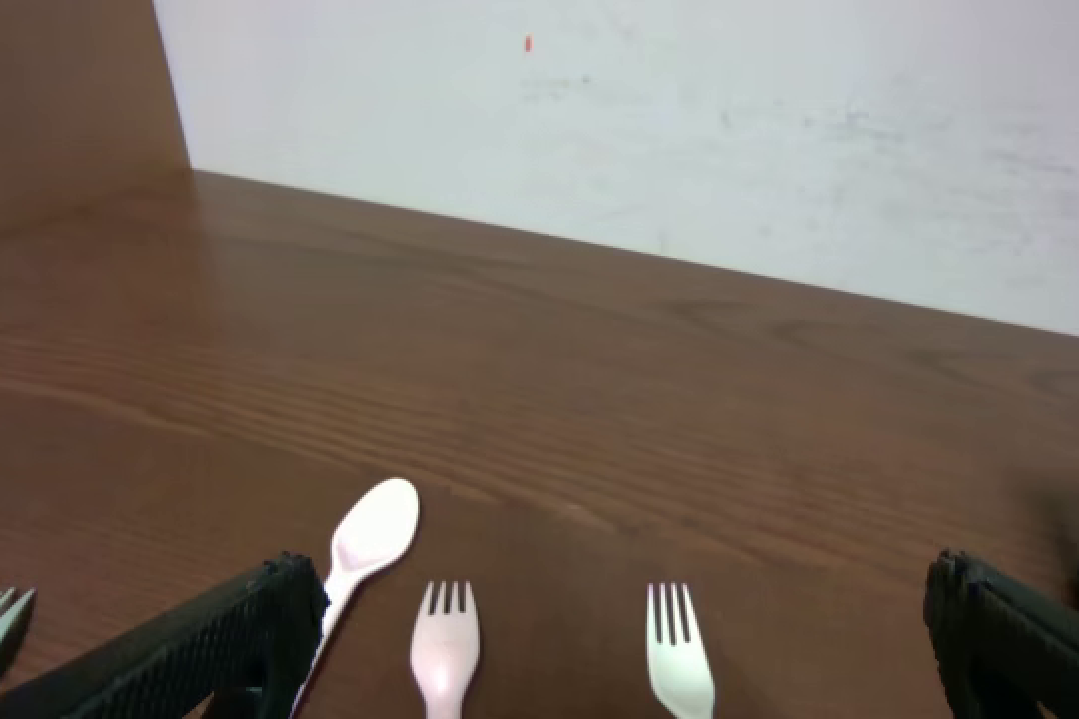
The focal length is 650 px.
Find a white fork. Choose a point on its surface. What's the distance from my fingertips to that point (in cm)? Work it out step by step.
Where the fingertips would meet: pixel (612, 590), depth ≈ 9.5 cm
White fork: pixel (678, 652), depth ≈ 26.6 cm
Forward = object depth - fingertip depth = 26.6 - 9.5 = 17.1 cm
Right of the fingertips ≈ 2.5 cm
Down from the fingertips ≈ 8.6 cm
Distance = sqrt(forward^2 + right^2 + down^2) = sqrt(17.1^2 + 2.5^2 + 8.6^2) = 19.3 cm
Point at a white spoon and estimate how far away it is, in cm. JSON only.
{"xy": [380, 522], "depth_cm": 30.1}
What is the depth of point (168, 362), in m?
0.388
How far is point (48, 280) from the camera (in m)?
0.447
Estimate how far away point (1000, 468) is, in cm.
40.8
